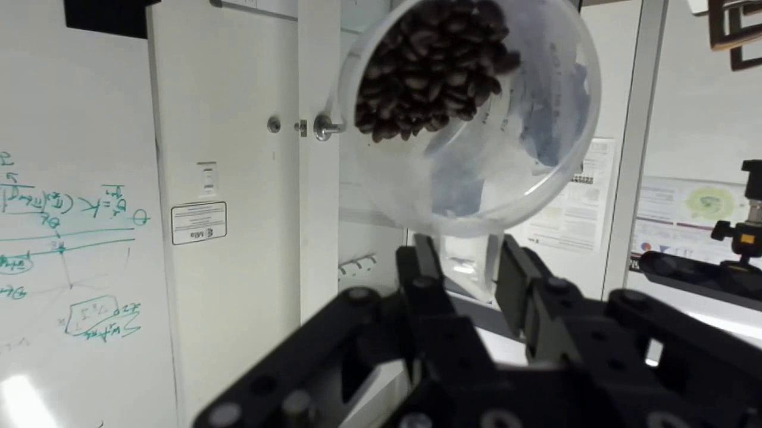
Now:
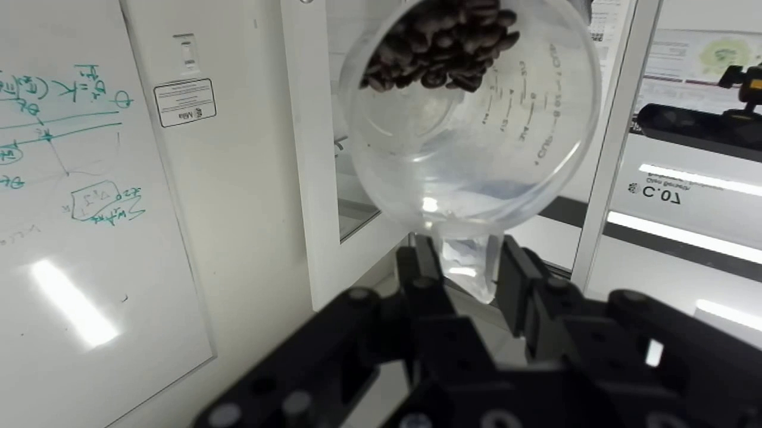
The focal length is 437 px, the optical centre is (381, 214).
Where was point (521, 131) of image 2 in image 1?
hidden
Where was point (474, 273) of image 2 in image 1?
moved
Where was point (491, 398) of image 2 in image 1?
on the gripper
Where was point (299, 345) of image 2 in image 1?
on the gripper
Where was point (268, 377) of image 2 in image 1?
on the gripper
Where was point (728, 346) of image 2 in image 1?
on the gripper
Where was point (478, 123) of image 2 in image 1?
hidden
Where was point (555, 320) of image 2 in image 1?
on the gripper
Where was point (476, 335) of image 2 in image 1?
on the gripper
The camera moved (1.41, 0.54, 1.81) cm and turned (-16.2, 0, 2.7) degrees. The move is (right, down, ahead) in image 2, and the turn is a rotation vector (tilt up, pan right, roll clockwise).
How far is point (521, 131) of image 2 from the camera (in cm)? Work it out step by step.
In image 1: hidden, so can't triangulate
Depth by eye ≈ 20.5 cm
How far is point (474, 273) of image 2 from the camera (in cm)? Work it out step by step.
In image 1: it moved, so can't triangulate
Depth by eye ≈ 19.3 cm
